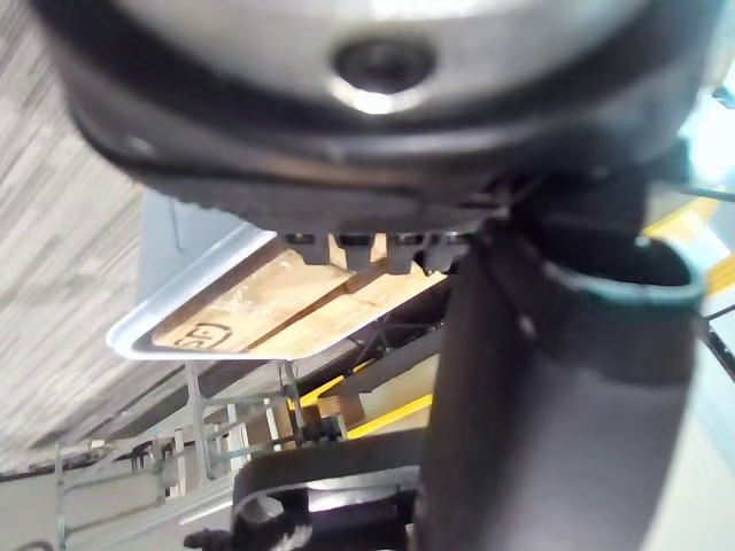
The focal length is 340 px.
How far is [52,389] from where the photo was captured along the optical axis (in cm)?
184.1

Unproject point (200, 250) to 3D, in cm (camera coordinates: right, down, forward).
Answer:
(-21.0, -4.9, 39.4)

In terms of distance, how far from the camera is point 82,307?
129.9 centimetres

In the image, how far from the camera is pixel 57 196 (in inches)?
33.59

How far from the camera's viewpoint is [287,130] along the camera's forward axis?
4.7cm

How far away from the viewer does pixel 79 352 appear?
161.0 centimetres

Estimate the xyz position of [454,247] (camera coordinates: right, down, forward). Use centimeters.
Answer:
(2.4, -1.5, 11.5)

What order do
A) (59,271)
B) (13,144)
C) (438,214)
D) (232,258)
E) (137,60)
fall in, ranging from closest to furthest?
(137,60) < (438,214) < (232,258) < (13,144) < (59,271)

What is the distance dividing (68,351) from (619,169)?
6.993ft

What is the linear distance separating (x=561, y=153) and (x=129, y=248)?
54.33 inches

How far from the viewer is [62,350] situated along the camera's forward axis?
152.9 centimetres

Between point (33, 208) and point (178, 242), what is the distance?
2.549ft

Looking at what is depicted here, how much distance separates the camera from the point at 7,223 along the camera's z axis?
0.851m

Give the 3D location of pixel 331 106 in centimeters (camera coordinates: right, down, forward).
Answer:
(-0.7, -2.5, 4.6)

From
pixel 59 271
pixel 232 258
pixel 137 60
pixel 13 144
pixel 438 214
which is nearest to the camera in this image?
pixel 137 60

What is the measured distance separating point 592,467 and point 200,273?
0.423 m

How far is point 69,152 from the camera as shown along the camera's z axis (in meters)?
0.769

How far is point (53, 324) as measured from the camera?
132.0cm

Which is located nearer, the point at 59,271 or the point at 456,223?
the point at 456,223

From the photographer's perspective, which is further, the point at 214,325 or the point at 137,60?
the point at 214,325

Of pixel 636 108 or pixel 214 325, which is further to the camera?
pixel 214 325

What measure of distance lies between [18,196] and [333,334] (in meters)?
0.867

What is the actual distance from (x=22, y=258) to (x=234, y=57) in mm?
1376
